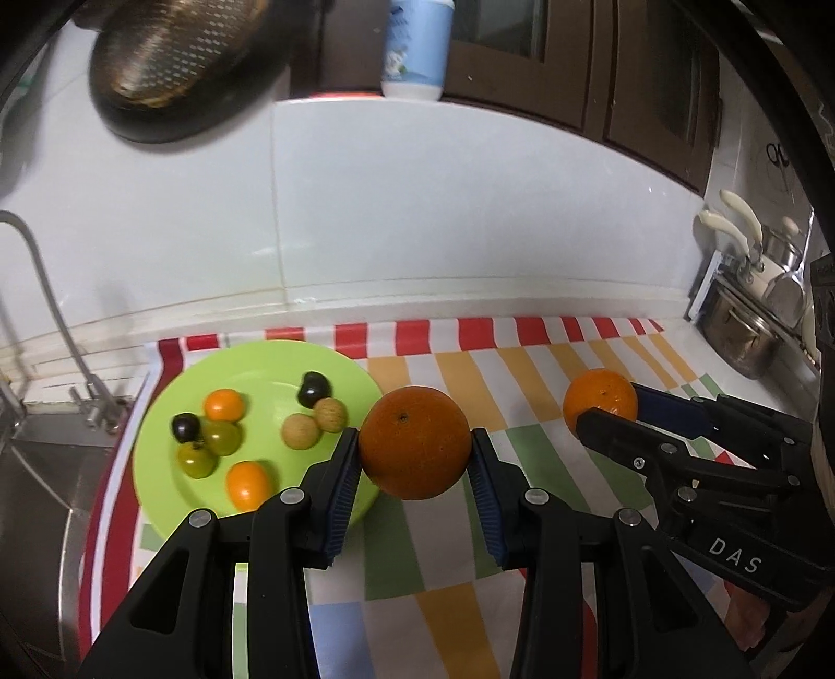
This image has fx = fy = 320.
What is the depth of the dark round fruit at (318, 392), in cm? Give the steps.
Actual size: about 2.5 cm
Endpoints: (300, 386), (330, 396)
Size in pixels = sqrt((330 - 300)^2 + (396 - 386)^2) = 32 px
Depth = focal length * actual size / size in pixels = 320 * 2.5 / 32 = 25.0 cm
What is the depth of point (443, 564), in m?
0.171
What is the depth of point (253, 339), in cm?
29.9
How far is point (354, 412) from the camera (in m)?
0.247
